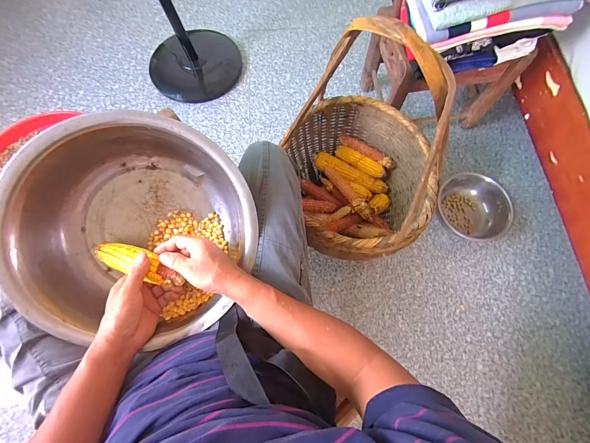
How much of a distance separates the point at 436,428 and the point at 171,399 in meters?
0.265

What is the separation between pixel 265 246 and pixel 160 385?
223 mm

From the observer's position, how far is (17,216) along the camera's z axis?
380 millimetres

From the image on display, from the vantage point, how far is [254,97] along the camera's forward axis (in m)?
1.072

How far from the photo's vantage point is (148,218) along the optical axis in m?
0.498

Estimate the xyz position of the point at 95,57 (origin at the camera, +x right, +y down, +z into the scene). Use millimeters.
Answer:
(-829, -678, 1142)

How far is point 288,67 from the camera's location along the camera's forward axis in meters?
1.115

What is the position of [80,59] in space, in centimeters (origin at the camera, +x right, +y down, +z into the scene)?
(-88.6, -67.0, 113.8)

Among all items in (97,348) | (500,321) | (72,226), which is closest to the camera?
(97,348)

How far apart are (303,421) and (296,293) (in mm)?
183

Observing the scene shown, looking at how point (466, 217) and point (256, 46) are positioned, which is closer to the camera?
point (466, 217)

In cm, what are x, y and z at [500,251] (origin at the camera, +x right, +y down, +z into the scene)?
(66.3, 9.6, 88.8)

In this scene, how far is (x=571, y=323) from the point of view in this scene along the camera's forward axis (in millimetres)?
830

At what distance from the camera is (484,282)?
2.822 ft

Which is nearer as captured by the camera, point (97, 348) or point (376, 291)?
point (97, 348)

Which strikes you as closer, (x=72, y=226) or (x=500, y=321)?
(x=72, y=226)

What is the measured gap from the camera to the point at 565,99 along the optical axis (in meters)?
0.713

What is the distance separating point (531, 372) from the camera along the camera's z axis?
78.1 cm

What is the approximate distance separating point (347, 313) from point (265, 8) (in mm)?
1303

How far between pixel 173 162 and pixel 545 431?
1131 mm

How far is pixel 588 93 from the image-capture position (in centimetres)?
67.4

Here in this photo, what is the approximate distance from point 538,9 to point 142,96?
1.218 metres

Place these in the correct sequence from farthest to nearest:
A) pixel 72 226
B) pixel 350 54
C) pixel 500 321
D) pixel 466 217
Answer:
1. pixel 350 54
2. pixel 466 217
3. pixel 500 321
4. pixel 72 226
